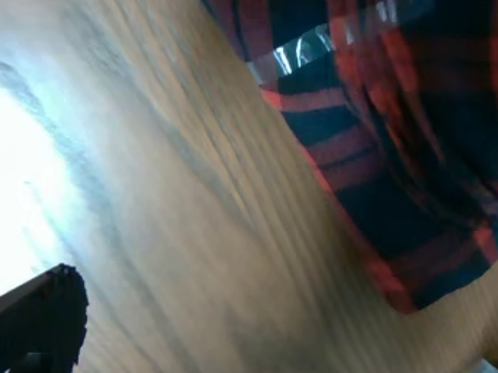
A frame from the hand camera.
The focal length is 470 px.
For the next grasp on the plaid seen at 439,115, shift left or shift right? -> right
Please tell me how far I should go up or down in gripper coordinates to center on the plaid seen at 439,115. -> down 0.9 in
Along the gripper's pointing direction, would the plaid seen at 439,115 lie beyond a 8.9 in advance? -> no
